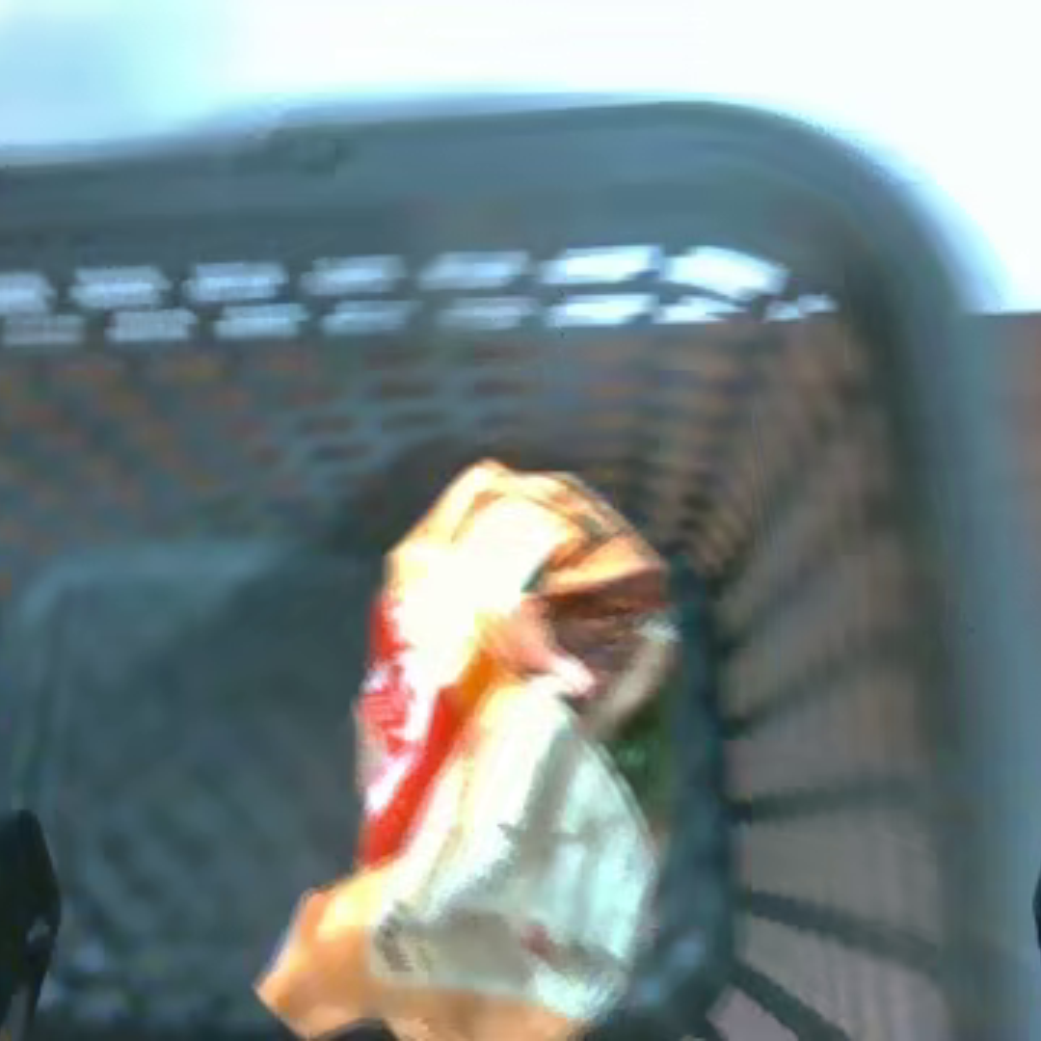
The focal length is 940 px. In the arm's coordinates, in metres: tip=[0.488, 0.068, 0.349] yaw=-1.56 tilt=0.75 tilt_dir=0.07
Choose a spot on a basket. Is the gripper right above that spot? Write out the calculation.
Basket: pixel (36, 380)
Spot straight below the gripper: (603, 838)
Offset right in the picture ≈ -0.196 m
Offset up in the picture ≈ 0.151 m
Picture right, in the arm's axes = (cos(yaw), sin(yaw)) = (cos(-1.56), sin(-1.56)) = (0.011, -1.000)
Picture up, in the arm's axes = (-sin(yaw), cos(yaw)) = (1.000, 0.011)
Move = offset right × picture right + offset up × picture up = -0.196 × (0.011, -1.000) + 0.151 × (1.000, 0.011) = (0.149, 0.198) m
New position = tip + move = (0.488, 0.068) + (0.149, 0.198) = (0.637, 0.266) m
Length of the move = √(0.149² + 0.198²) = 0.248 m
Lined up (within 0.02 m)? 0.248 ≥ 0.02, so no
